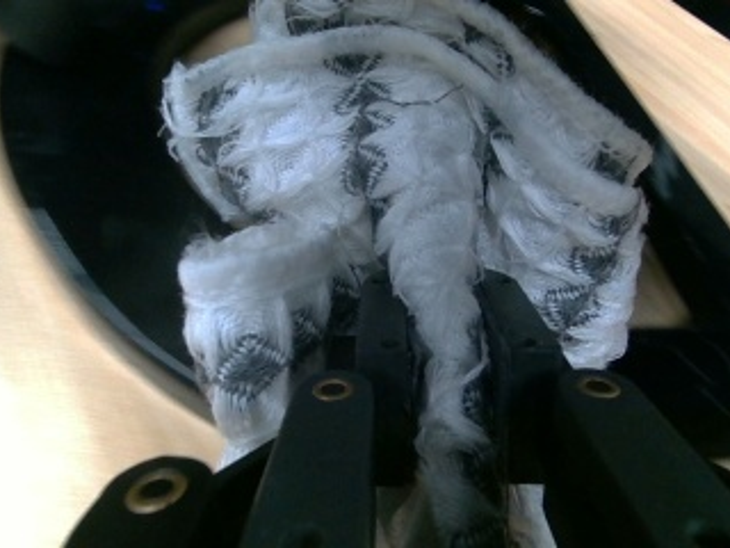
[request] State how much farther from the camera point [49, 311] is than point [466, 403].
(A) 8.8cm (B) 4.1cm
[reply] B
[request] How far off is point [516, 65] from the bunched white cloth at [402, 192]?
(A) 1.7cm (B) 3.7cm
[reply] B
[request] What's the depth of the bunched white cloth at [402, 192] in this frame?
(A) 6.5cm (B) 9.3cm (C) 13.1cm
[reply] B
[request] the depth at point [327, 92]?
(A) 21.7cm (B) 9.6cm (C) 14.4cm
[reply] B
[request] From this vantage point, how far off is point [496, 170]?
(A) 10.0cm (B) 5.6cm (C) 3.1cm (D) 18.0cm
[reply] A
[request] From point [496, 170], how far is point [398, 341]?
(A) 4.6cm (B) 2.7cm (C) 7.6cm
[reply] A
